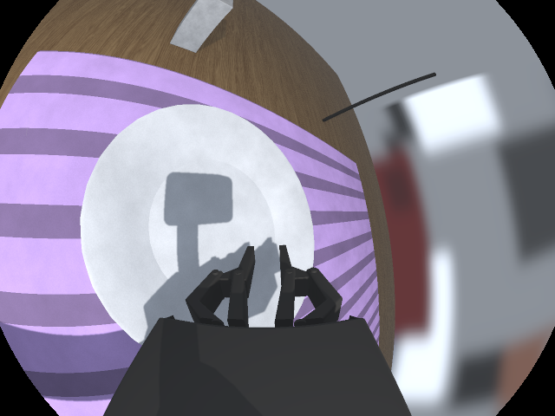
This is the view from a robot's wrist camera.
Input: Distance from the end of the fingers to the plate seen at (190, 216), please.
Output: 70 mm.
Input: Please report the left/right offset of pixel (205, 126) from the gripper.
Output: 55 mm to the left.
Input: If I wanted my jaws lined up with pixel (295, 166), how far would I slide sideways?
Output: 36 mm to the right.
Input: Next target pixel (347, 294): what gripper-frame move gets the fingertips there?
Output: 140 mm to the right, then 153 mm down, then 115 mm forward.
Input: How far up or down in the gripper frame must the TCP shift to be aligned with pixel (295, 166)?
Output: 69 mm up.
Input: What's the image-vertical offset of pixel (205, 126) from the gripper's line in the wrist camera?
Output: 109 mm up.
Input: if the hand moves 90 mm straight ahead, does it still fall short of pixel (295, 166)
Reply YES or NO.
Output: YES.
